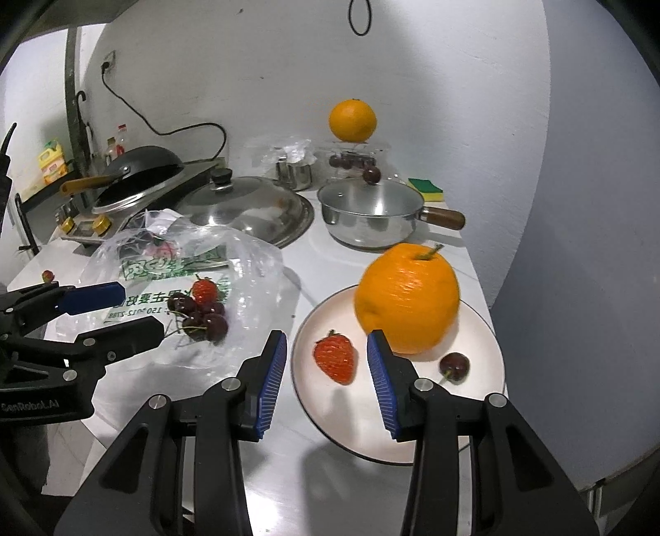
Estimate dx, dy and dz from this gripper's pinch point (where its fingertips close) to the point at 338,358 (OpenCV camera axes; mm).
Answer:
(8, 34, 64)

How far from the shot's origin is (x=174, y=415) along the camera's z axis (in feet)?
0.198

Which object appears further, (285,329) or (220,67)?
(220,67)

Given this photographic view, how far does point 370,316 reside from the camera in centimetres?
19.7

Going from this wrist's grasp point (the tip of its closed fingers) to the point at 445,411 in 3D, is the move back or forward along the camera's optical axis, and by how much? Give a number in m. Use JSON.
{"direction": "back", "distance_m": 0.068}

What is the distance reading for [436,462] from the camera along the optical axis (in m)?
0.044

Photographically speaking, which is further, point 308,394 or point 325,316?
point 325,316

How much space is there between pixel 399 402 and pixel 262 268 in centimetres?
21.6

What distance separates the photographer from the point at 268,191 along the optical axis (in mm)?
423

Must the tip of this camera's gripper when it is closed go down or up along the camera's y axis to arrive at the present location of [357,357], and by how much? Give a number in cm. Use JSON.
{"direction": "down", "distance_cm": 4.3}

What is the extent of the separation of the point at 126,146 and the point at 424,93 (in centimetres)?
96.3

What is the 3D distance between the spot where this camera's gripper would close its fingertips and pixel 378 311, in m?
0.071

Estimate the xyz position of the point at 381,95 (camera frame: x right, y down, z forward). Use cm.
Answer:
(13.0, -41.4, 49.0)

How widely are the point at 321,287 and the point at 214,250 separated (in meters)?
0.145

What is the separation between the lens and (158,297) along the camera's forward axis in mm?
298

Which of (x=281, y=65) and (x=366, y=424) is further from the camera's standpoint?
(x=281, y=65)

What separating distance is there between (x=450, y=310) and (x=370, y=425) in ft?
0.355

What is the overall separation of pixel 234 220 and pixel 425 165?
47.5 centimetres

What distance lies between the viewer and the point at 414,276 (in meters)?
0.179

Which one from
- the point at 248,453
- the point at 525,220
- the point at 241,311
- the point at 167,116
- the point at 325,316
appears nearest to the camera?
the point at 248,453

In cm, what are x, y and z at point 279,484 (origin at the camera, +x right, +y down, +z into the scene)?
(-3.5, 15.8, 13.6)

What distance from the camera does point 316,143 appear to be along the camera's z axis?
60.2 cm

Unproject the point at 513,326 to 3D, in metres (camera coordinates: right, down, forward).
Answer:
(0.381, 0.115, 0.406)

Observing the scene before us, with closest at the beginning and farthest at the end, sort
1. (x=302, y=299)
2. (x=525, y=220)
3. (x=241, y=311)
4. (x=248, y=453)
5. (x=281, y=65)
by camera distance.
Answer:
(x=248, y=453) → (x=241, y=311) → (x=302, y=299) → (x=281, y=65) → (x=525, y=220)

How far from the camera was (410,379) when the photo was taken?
0.265 ft

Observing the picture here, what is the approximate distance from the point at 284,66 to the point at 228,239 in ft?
1.695

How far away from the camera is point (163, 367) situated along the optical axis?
0.211 meters
